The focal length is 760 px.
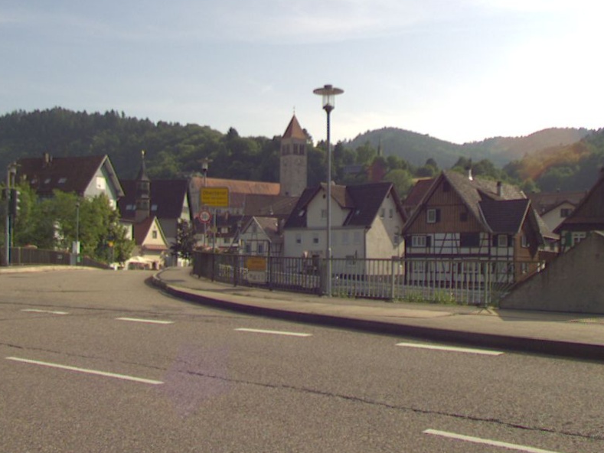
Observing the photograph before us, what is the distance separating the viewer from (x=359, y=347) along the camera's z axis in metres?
10.6

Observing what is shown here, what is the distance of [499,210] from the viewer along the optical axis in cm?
7563

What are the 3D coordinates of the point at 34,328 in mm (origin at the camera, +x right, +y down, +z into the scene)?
(-4633, 1708, 13013)

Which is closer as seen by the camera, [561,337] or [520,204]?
[561,337]

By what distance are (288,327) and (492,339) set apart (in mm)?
3884

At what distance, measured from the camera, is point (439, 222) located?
77.9 meters

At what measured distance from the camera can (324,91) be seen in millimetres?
18831

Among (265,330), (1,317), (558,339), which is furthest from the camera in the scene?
(1,317)

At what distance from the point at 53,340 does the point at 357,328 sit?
15.5 ft

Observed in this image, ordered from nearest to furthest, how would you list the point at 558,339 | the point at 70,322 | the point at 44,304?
the point at 558,339 → the point at 70,322 → the point at 44,304

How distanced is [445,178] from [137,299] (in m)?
60.4

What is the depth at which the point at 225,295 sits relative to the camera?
18.6 meters

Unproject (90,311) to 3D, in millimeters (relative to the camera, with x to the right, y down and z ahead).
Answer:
(-4455, 1749, 15907)

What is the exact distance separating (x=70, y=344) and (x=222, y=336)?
2.28 metres

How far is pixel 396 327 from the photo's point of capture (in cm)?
1162

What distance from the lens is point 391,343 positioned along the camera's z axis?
1089cm

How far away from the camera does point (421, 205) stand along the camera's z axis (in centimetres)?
7862

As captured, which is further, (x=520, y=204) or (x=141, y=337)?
(x=520, y=204)

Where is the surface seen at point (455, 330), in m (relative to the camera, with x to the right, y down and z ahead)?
(2.17, 1.44, 10.88)

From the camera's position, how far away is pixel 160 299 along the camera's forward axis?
19918 millimetres

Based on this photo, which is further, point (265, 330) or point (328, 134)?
point (328, 134)

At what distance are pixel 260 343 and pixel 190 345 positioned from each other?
1001mm

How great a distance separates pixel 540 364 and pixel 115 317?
879cm
